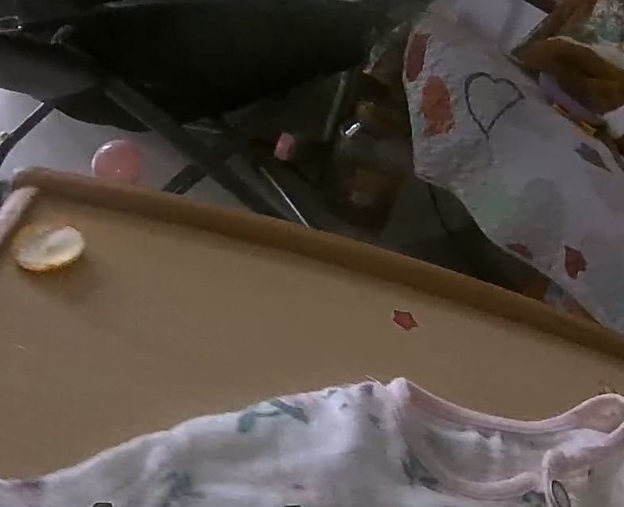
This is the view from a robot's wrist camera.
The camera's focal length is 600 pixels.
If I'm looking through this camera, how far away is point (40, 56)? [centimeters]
53.6 centimeters
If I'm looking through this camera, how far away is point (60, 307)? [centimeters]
24.8 centimeters
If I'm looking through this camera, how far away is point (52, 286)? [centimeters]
25.5 centimeters
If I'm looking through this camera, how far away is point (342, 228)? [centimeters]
121.1 centimeters
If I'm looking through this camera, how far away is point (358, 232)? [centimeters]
122.3 centimeters
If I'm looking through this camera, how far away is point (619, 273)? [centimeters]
74.5 centimeters
